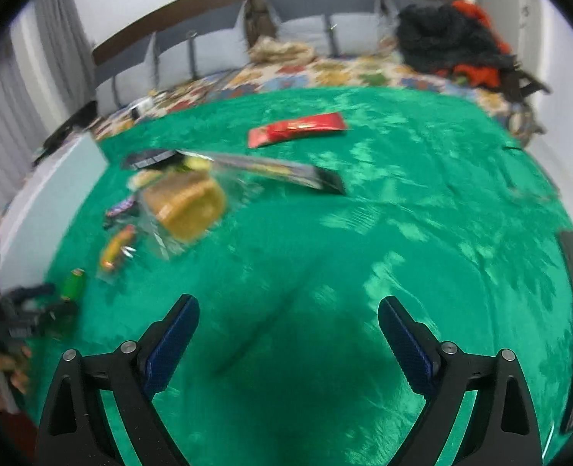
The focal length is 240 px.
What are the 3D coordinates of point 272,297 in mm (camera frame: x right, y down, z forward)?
(-11, 52, 187)

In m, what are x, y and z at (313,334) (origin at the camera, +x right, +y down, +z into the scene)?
(0.020, 0.075, 0.164)

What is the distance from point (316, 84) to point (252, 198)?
0.614 m

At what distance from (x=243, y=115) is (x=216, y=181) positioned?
0.820 feet

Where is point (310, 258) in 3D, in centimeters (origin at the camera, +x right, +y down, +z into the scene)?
(2.1, 2.2, 20.3)

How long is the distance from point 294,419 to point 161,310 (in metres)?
0.149

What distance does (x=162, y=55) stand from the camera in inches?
36.73

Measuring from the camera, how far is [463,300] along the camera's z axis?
0.153 metres

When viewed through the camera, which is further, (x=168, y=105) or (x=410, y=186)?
(x=168, y=105)

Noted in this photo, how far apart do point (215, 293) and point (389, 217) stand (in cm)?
17.7

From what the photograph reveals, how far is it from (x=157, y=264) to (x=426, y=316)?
259mm

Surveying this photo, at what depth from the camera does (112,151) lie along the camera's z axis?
0.462 meters

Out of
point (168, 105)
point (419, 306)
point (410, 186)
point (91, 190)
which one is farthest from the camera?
point (168, 105)

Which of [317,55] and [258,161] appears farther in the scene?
[317,55]

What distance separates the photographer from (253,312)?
0.595 feet

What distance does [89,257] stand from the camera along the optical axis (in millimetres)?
251

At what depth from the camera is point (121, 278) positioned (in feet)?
0.723

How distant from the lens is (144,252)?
0.237 meters

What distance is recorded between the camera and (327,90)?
43.8 centimetres

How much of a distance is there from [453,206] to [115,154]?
66.6cm

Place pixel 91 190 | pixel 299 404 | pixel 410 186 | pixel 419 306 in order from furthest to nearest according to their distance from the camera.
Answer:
pixel 91 190 → pixel 410 186 → pixel 419 306 → pixel 299 404

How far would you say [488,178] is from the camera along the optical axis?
0.744ft

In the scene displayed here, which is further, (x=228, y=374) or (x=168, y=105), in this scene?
(x=168, y=105)
